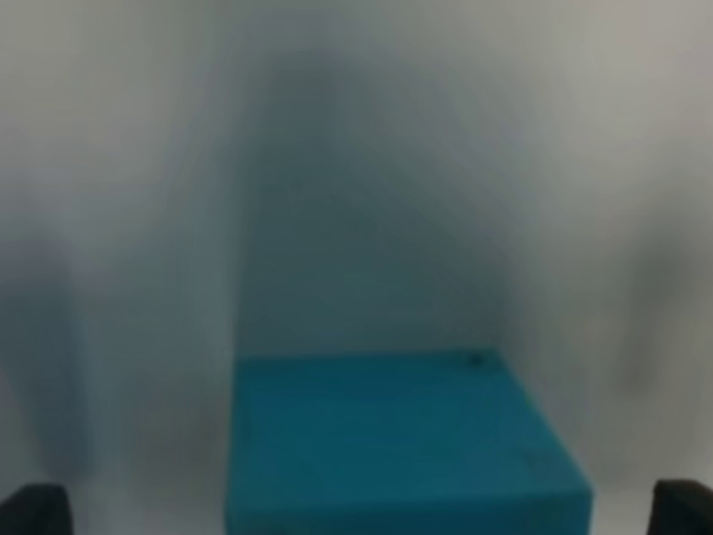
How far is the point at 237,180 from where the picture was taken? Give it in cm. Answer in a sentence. Relative to the camera, the point at 237,180 sits at a depth of 13.3cm.
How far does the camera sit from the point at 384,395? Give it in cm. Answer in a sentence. The estimated depth of the point at 384,395 from the camera is 12.9cm.
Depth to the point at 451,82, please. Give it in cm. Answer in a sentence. Seen from the camera, the point at 451,82 lies at a depth of 13.3cm.
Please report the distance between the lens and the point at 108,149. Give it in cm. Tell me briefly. The depth at the point at 108,149 is 12.9cm.
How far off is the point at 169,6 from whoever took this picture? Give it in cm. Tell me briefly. The point at 169,6 appears at a camera distance of 12.4cm.
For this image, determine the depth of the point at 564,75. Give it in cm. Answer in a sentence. Along the camera's viewing axis, the point at 564,75 is 13.5cm out.
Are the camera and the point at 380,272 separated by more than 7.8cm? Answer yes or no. Yes
